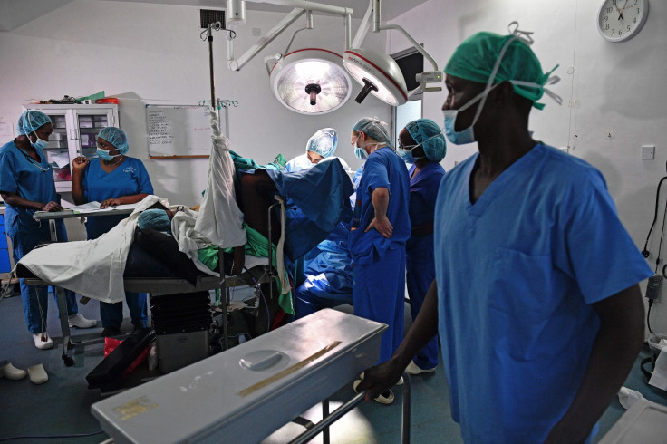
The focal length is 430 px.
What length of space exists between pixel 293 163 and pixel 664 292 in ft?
9.66

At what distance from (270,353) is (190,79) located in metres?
4.51

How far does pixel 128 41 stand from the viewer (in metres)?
4.55

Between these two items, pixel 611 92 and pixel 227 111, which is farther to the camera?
pixel 227 111

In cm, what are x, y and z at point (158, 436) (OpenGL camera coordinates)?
(-27, -33, -67)

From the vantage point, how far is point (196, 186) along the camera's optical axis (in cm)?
495

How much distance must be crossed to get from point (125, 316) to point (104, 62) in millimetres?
2696

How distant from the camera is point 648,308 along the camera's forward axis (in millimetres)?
2789

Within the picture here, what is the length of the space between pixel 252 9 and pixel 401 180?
143 inches

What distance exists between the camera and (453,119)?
866 mm

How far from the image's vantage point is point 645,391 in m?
2.33

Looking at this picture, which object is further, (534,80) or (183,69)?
(183,69)

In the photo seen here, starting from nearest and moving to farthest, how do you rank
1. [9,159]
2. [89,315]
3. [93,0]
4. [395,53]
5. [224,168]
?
[224,168] < [9,159] < [89,315] < [93,0] < [395,53]

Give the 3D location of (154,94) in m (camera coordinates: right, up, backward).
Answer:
(-1.94, 1.38, -4.68)

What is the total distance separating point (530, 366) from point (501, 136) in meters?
0.43

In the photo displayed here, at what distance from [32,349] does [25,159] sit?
4.32 feet

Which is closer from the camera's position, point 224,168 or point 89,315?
point 224,168

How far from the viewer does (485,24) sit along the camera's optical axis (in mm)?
3814

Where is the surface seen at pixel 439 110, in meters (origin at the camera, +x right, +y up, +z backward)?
(1.09, 1.16, -4.45)

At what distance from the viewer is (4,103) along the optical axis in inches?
171

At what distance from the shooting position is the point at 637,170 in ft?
8.96

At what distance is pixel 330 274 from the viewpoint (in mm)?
2859

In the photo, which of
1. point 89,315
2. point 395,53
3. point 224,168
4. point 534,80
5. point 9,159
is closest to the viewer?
point 534,80
